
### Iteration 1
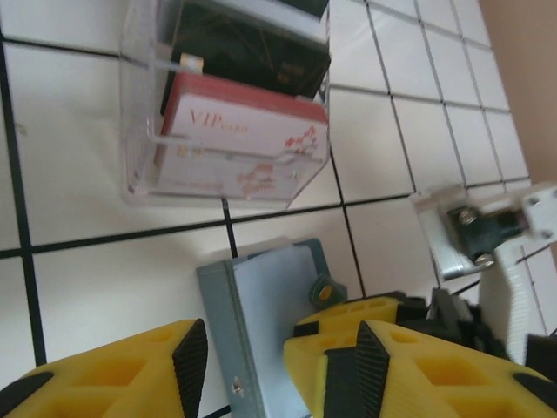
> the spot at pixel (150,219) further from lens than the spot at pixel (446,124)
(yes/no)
No.
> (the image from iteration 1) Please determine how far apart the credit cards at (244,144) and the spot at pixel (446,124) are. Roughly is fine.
30 cm.
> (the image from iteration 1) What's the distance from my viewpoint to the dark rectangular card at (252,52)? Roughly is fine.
17 cm.

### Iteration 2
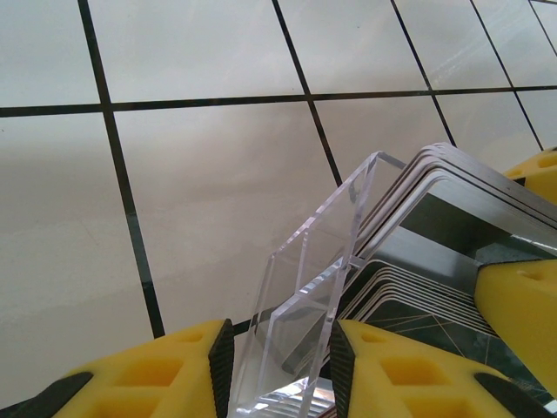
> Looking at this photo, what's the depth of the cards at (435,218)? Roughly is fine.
10 cm.

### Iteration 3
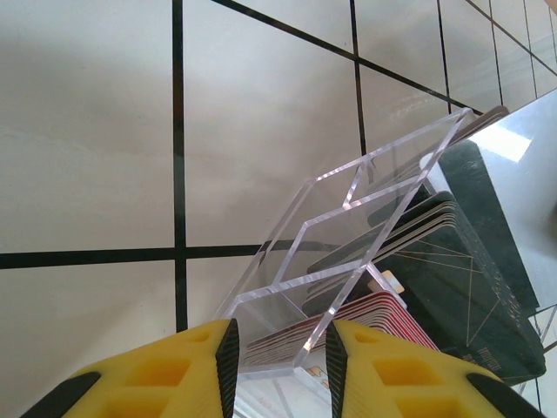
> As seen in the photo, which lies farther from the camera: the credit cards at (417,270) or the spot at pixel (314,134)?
The spot at pixel (314,134).
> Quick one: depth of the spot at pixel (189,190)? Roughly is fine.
12 cm.
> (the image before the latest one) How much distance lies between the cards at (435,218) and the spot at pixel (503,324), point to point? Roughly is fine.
3 cm.
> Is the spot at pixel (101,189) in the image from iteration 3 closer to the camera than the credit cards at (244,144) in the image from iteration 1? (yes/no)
Yes.
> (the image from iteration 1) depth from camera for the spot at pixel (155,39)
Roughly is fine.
15 cm.
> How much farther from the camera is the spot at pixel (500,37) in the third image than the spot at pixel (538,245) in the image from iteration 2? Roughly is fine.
22 cm.
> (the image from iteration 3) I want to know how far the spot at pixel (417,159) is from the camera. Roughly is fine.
11 cm.
